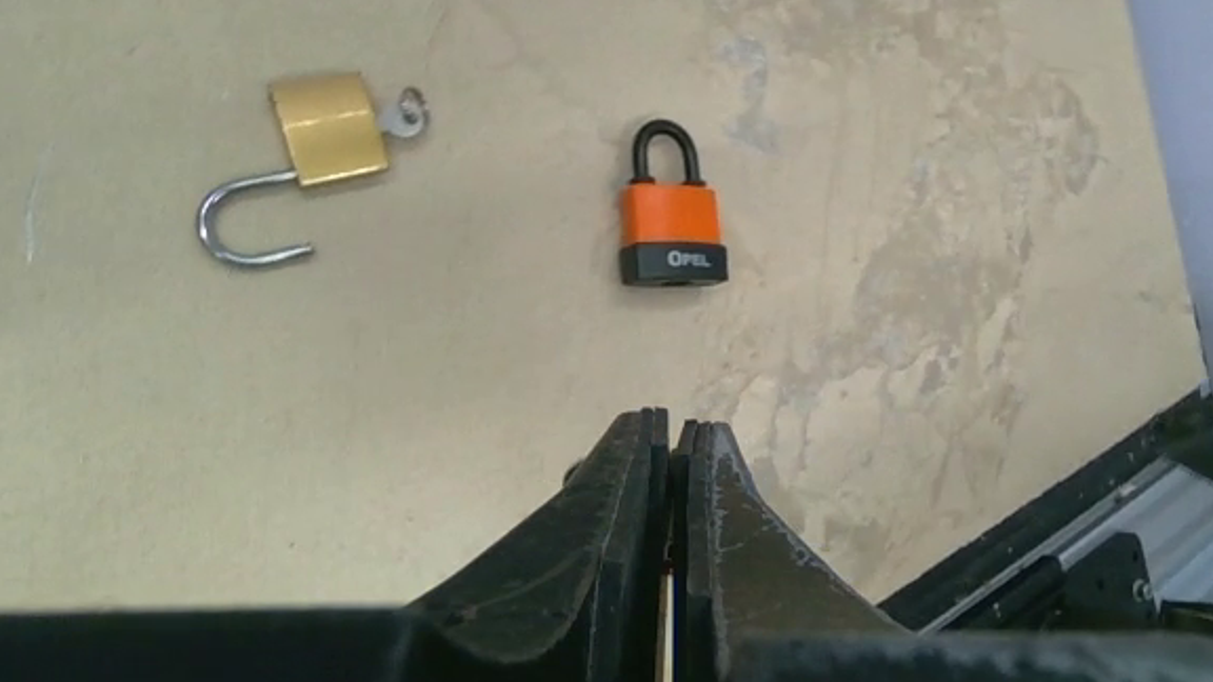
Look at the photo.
Prompt: Which direction must the brass padlock at (329, 121) be moved, horizontally, to be centred in the photograph?
(1) left
(2) right
Response: 2

Prompt: Imagine someone sliding the orange-and-black padlock at (670, 255) over to the brass padlock at (329, 121). Right or left, in the image?
(1) right
(2) left
Response: 2

Prompt: In terms of width, is the orange-and-black padlock at (670, 255) larger than 1 inch?
(1) No
(2) Yes
Response: 2

